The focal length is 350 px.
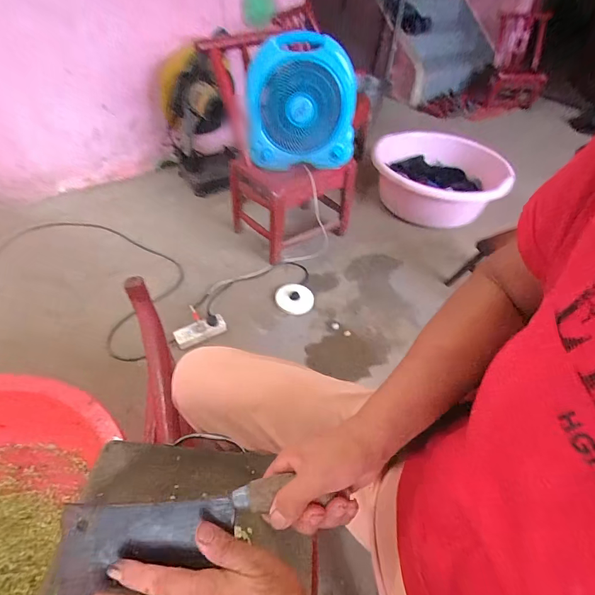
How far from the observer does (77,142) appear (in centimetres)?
143.2

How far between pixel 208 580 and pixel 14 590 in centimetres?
62.5

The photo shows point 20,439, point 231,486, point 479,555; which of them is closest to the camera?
point 479,555

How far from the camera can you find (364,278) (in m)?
1.306

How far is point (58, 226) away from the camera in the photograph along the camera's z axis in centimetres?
136.8

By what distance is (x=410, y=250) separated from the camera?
61.16 inches

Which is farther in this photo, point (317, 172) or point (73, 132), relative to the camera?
point (73, 132)

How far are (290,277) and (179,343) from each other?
453mm

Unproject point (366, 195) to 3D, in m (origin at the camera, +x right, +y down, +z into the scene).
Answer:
(0.273, -0.406, 1.393)

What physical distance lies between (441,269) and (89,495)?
122.8cm

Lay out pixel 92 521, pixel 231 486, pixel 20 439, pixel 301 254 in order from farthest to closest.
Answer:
pixel 301 254 > pixel 20 439 > pixel 231 486 > pixel 92 521

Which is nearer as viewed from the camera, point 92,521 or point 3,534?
point 92,521

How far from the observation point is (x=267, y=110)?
1105 mm

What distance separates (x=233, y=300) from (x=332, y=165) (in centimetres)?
57.5

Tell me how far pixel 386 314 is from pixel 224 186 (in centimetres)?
94.1

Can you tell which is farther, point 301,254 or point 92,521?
point 301,254

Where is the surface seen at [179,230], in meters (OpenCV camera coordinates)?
(-0.481, -0.272, 1.422)

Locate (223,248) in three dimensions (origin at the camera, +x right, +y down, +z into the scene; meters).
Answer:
(-0.282, -0.188, 1.334)

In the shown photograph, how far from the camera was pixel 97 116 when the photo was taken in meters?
1.381

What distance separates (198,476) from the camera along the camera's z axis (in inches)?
17.52

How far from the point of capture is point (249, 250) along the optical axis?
129.6 centimetres

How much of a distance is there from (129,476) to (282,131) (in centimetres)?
104.3

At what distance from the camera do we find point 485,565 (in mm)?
264
